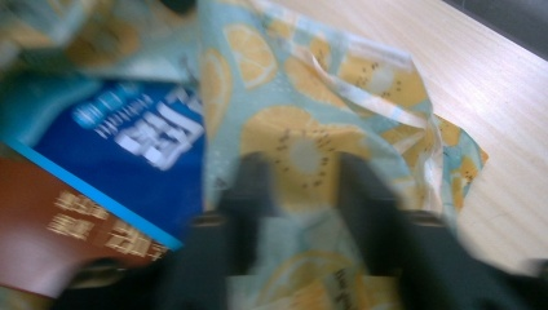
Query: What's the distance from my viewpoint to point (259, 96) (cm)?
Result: Approx. 13.2 centimeters
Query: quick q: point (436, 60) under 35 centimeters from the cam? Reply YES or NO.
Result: YES
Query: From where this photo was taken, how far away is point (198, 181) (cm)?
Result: Approx. 15.1 centimeters
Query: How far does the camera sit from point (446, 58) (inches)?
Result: Approx. 10.6 inches
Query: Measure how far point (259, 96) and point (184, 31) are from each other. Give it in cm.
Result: Approx. 9.4 centimeters
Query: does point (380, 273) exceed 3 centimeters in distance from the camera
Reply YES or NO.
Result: YES
